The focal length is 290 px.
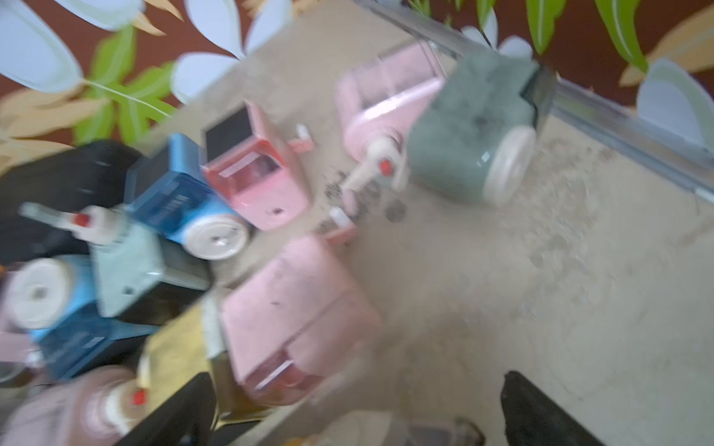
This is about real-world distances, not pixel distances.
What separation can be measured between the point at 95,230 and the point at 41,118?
0.319 metres

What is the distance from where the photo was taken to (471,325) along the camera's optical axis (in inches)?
7.02

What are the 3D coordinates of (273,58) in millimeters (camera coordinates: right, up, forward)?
(-119, 218, 411)

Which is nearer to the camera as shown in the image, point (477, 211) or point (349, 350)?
point (349, 350)

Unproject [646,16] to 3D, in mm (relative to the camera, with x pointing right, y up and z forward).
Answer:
(202, 134, 202)

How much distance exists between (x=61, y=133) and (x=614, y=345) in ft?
2.069

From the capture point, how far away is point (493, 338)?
0.562 feet

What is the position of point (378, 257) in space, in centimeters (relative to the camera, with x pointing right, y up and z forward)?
(1.6, -2.4, 21.8)

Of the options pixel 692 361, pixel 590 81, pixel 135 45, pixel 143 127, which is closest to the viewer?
pixel 692 361

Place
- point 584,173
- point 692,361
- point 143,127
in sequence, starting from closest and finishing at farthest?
point 692,361, point 584,173, point 143,127

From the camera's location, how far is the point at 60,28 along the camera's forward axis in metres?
0.344

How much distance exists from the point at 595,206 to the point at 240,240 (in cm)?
26.3

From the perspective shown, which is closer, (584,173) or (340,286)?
(340,286)

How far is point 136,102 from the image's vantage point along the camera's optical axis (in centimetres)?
42.4

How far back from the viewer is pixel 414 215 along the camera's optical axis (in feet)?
0.733

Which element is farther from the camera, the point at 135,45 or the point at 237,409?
the point at 135,45

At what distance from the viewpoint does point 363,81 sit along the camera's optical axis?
0.225m

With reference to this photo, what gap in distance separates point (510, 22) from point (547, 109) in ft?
0.585

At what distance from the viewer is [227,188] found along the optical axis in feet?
0.703

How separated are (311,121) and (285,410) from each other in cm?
25.2

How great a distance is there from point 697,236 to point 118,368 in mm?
390

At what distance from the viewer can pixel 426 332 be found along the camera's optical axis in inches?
7.27

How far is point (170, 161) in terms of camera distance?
209mm
